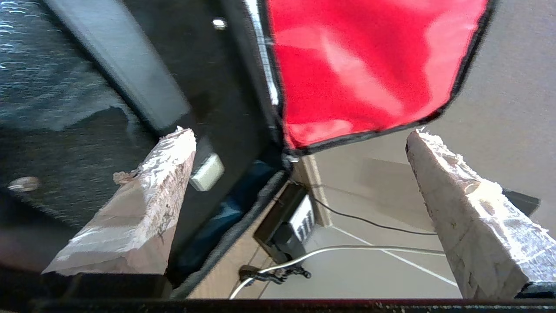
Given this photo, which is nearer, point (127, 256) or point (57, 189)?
point (127, 256)

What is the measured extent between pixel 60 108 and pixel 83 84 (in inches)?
0.66

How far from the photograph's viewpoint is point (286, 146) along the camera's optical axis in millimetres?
303

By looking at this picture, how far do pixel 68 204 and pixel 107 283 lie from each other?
0.130m

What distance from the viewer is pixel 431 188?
0.103 meters

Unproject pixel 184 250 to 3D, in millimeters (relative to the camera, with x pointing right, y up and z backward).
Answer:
(-86, -84, -252)

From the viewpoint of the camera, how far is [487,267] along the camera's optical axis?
0.074 meters

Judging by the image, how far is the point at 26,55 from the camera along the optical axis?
0.128 m

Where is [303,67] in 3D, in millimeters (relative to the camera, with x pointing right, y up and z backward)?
(22, 80, -252)

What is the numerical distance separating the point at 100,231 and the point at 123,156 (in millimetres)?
122

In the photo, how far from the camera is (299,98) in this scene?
0.273 meters

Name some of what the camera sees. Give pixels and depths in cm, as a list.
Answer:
- red lid [360,64]: 25.3 cm
- dark case [52,86]: 13.8 cm

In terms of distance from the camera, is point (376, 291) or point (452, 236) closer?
point (452, 236)

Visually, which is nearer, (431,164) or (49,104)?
(431,164)

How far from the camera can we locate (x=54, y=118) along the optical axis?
0.469 feet

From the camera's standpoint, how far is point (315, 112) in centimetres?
28.5

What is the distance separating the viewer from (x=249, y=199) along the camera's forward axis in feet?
0.943

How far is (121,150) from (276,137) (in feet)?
0.514
